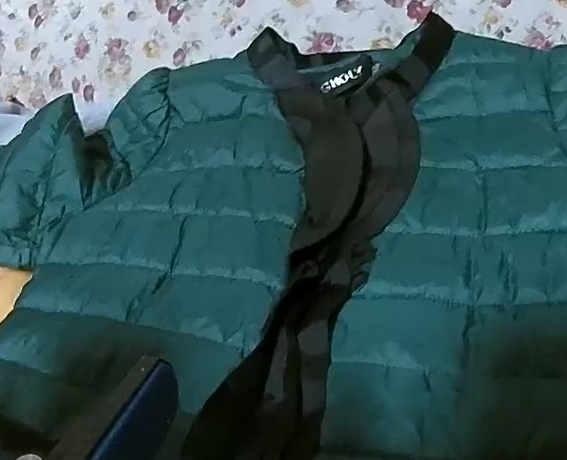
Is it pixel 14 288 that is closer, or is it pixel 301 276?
pixel 301 276

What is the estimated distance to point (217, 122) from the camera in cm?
39.5

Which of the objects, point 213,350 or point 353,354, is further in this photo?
point 213,350

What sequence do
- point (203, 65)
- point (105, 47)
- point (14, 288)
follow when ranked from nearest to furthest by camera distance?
point (14, 288) < point (203, 65) < point (105, 47)

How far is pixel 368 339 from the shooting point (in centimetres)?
23.7

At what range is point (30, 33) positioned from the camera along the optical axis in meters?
0.567

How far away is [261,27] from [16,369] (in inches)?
14.33

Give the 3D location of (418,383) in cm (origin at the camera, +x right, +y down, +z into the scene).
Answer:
(6.0, 7.2, 21.0)

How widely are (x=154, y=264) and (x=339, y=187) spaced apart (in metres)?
0.133

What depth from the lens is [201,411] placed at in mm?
212

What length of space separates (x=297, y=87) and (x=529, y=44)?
0.674 feet

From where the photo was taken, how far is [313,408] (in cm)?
21.5

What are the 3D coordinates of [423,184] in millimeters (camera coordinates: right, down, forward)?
(90, -30, 303)

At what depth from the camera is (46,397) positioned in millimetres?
251

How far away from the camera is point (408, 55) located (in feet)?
1.178

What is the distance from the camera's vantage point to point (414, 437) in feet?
0.622

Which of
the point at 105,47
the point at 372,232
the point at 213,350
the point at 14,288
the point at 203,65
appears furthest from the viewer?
the point at 105,47

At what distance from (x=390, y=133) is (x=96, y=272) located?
22.8 centimetres

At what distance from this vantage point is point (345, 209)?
29.5cm

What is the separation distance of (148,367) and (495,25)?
15.61 inches

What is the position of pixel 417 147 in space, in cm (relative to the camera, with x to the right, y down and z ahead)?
(9.1, -5.7, 32.0)

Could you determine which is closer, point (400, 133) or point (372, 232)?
point (372, 232)

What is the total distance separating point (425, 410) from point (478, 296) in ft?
0.250
